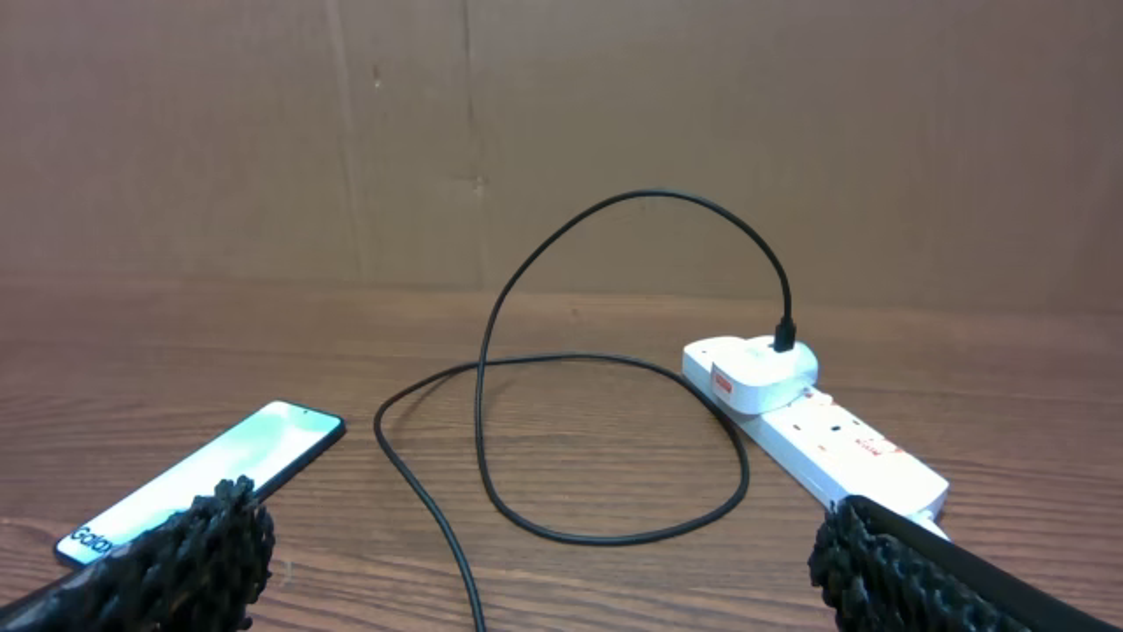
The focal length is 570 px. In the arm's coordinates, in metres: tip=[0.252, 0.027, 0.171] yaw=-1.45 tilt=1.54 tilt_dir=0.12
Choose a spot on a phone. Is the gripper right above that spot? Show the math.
Phone: pixel (267, 448)
Spot straight below the gripper: below the image
Offset right in the image: about -0.203 m
Offset up in the image: about 0.235 m
Image right, in the arm's axes = (cos(yaw), sin(yaw)) = (cos(-1.45), sin(-1.45)) = (0.121, -0.993)
Image up, in the arm's axes = (-sin(yaw), cos(yaw)) = (0.993, 0.121)
Move = offset right * image right + offset up * image up = -0.203 * (0.121, -0.993) + 0.235 * (0.993, 0.121) = (0.209, 0.230) m
Goal = tip + move = (0.252, 0.027) + (0.209, 0.230) = (0.461, 0.257) m
Length of the move = sqrt(0.209^2 + 0.230^2) = 0.311 m
Lined up (within 0.02 m)? 0.311 >= 0.02, so no
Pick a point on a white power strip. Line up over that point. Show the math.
White power strip: pixel (844, 462)
Spot straight below the gripper: below the image
Offset right in the image: about 0.169 m
Offset up in the image: about 0.197 m
Image right, in the arm's axes = (cos(yaw), sin(yaw)) = (cos(-1.45), sin(-1.45)) = (0.121, -0.993)
Image up, in the arm's axes = (-sin(yaw), cos(yaw)) = (0.993, 0.121)
Move = offset right * image right + offset up * image up = 0.169 * (0.121, -0.993) + 0.197 * (0.993, 0.121) = (0.216, -0.144) m
Goal = tip + move = (0.252, 0.027) + (0.216, -0.144) = (0.468, -0.117) m
Length of the move = sqrt(0.216^2 + (-0.144)^2) = 0.260 m
Already lined up (within 0.02 m)? 0.260 >= 0.02, so no
